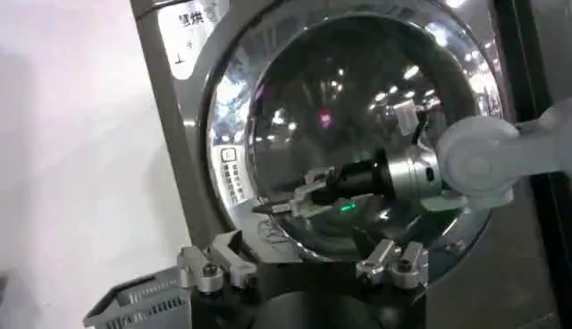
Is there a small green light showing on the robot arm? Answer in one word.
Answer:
Yes
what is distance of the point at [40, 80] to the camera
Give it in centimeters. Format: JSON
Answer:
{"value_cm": 126.4}
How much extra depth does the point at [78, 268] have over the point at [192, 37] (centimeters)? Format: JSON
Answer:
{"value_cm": 78.0}
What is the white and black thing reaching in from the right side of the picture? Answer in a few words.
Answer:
A robot arm with a gripper
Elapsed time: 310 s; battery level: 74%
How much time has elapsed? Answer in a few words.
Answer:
310 seconds
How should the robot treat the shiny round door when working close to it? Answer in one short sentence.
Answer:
Move slowly and touch it gently so the surface isn't scratched.
